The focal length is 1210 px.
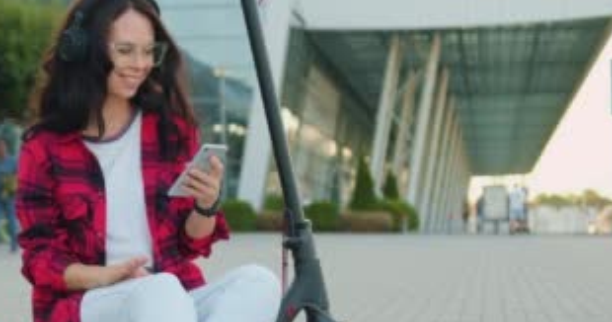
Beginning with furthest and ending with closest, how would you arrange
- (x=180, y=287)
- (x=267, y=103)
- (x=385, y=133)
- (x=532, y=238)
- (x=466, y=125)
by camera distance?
(x=466, y=125) → (x=385, y=133) → (x=532, y=238) → (x=267, y=103) → (x=180, y=287)

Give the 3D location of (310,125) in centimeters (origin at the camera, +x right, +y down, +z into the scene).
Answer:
(18, -132, 4493)

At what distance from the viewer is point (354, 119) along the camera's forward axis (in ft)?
185

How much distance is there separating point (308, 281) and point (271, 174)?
33.7 m

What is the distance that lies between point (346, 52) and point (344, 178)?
10.6m

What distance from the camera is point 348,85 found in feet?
173

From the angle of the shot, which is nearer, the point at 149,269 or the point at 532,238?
the point at 149,269

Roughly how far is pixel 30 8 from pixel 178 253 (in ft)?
89.6

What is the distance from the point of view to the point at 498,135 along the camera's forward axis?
3078 inches

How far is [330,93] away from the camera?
49060 mm

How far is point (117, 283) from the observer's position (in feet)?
11.9

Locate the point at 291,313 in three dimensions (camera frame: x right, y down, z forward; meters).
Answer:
(-0.05, 0.51, 4.07)

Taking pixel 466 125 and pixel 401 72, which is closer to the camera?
pixel 401 72

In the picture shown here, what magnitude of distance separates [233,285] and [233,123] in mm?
33299

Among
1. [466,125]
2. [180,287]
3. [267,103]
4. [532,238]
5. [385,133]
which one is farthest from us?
[466,125]

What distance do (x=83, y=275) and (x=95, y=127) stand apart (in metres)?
0.52

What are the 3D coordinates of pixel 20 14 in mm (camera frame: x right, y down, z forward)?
(-7023, -3605, 29464)

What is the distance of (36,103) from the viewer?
12.8 ft

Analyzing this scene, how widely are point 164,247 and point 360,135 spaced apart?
181ft

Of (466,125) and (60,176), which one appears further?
(466,125)

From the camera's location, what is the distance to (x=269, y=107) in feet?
14.0

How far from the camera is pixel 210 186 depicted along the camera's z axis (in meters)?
3.57

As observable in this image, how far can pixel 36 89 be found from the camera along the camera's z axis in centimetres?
393
